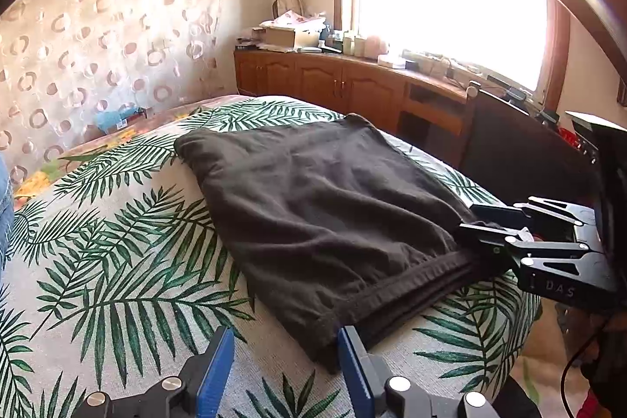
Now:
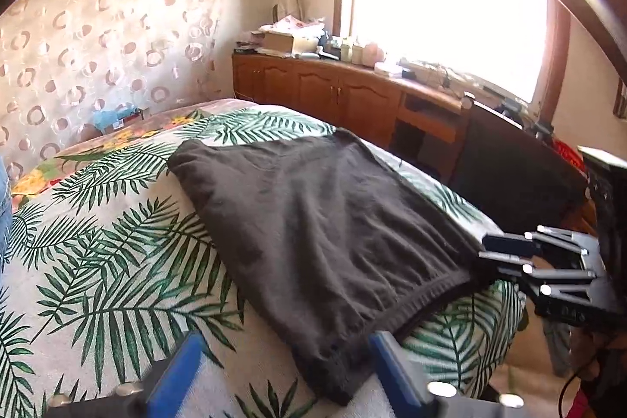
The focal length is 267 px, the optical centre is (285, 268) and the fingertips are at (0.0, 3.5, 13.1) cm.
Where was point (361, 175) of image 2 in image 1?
[372, 158]
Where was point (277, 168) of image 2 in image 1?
[286, 150]
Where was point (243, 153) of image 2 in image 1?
[251, 135]
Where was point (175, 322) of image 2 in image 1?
[180, 313]
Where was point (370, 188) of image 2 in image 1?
[382, 170]
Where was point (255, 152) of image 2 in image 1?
[264, 134]
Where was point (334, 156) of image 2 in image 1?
[345, 140]
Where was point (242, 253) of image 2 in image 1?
[249, 237]
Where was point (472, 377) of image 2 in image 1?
[496, 366]
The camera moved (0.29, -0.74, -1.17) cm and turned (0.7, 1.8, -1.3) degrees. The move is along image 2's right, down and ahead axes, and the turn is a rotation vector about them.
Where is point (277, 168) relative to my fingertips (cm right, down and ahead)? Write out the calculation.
Match in image 1: (286, 150)
Lens distortion: too large to triangulate
Estimated depth: about 24.3 cm
Right of the camera: about -0.8 cm
Down from the camera: about -9.6 cm
Offset = (right, down, depth) - fingertips = (-0.8, -9.6, 24.3) - (0.0, 3.5, 13.1) = (-0.8, -13.1, 11.2) cm
If I closed now, would that point be between the fingertips? no
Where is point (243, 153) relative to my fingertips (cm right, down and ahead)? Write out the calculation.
Match in image 1: (251, 135)
Lens distortion: too large to triangulate
Estimated depth: about 26.7 cm
Right of the camera: about -4.5 cm
Down from the camera: about -12.5 cm
Offset = (right, down, depth) - fingertips = (-4.5, -12.5, 26.7) - (0.0, 3.5, 13.1) = (-4.5, -16.0, 13.6) cm
If I closed now, would that point be between the fingertips? no
